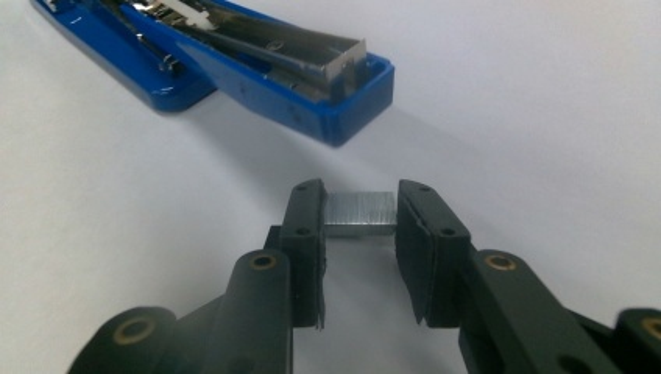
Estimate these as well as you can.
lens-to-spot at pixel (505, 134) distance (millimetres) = 138
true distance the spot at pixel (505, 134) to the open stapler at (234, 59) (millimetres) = 108
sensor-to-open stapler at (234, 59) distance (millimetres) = 100
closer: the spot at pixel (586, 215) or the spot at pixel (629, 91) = spot at pixel (586, 215)
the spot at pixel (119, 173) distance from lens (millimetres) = 126
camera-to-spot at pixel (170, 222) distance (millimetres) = 117
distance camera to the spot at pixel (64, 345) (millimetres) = 97
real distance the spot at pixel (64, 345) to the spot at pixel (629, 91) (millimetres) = 235
